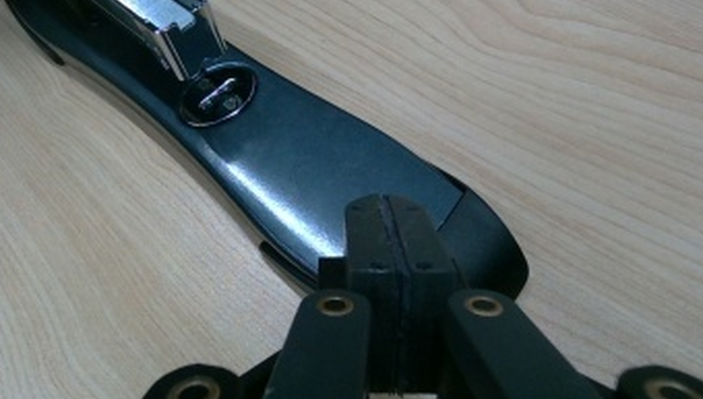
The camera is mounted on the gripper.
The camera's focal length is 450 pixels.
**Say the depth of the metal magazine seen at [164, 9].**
The scene depth at the metal magazine seen at [164, 9] is 12.9 centimeters.

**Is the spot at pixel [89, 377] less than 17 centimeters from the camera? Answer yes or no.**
yes

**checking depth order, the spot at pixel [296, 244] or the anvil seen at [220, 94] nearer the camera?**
In the comparison between the spot at pixel [296, 244] and the anvil seen at [220, 94], the closer to the camera is the spot at pixel [296, 244].

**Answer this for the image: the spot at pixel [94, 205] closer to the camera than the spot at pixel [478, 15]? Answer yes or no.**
yes

